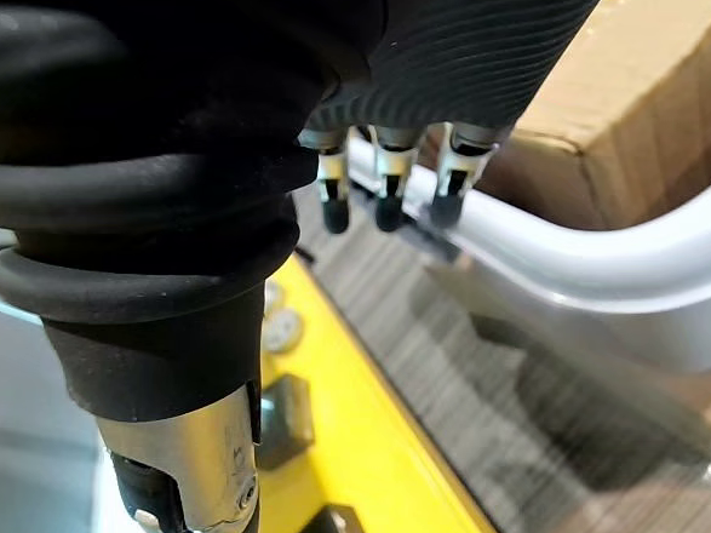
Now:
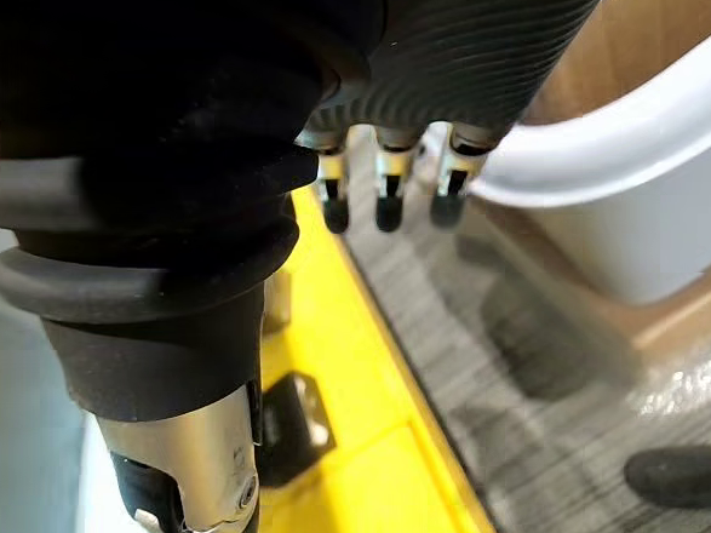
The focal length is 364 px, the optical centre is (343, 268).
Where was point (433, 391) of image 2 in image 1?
[485, 498]
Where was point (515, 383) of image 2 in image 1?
[575, 474]
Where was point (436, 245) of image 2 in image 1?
[453, 326]
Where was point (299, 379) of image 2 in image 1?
[337, 515]
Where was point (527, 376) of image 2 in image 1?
[586, 463]
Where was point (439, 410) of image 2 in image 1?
[496, 520]
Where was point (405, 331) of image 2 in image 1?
[437, 425]
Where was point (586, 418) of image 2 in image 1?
[668, 507]
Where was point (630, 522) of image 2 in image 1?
out of view
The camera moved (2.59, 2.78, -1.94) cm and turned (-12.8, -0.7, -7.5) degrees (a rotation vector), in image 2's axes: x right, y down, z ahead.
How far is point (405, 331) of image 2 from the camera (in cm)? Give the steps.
In image 1: (437, 425)
Lens distortion: small
Corrected for the turn = (437, 425) rotated by (12.8, 0.7, 7.5) degrees = (420, 346)
Shift in x = 420 − 405 = 15 px
Pixels from centre = 420 − 343 = 77 px
Depth = (focal length × move right − pixels from centre × move ahead) ÷ shift = (364 × 2.59 − 77 × (-1.94)) ÷ 15 = (942.76 − (-149.38)) ÷ 15 = 1092.14 ÷ 15 = 72.8 cm
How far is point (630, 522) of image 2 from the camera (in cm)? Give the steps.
In image 1: out of view, so can't triangulate
Depth ≈ 44.3 cm
